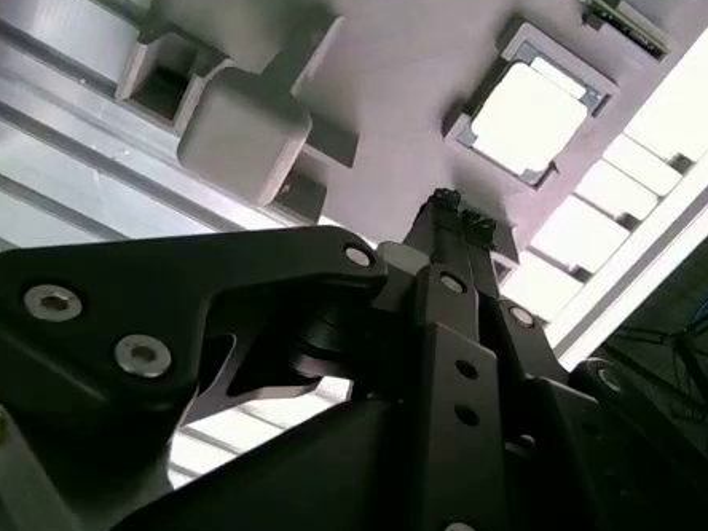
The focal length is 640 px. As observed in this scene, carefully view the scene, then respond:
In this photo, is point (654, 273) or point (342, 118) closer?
point (342, 118)

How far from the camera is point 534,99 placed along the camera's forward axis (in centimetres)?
28.3

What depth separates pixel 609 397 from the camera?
10.7 cm

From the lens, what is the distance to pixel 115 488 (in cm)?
7.0

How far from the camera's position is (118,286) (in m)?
0.084

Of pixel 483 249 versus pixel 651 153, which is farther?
pixel 651 153

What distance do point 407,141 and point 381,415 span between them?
0.799 ft

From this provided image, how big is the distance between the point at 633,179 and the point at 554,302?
84 millimetres

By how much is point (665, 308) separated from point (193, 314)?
1.434 m

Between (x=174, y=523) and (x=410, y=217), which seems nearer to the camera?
(x=174, y=523)

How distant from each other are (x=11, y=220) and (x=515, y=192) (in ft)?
0.905

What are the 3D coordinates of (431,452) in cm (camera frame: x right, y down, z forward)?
(0.9, 2.2, 7.3)

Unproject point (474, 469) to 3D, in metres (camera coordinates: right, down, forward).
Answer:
(0.014, 0.024, 0.073)

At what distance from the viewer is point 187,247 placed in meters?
0.097

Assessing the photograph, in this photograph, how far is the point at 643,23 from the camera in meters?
0.255

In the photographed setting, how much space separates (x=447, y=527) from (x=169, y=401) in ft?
0.110

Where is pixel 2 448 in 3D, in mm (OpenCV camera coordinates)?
(-41, 21, 75)

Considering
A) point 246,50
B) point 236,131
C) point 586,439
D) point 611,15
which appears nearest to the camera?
point 586,439

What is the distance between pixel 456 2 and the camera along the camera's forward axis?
0.280m

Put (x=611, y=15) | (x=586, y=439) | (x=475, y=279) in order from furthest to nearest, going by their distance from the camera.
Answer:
(x=611, y=15) → (x=475, y=279) → (x=586, y=439)

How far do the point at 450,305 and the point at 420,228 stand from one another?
51 mm

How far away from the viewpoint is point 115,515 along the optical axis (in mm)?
67

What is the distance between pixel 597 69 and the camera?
284 millimetres
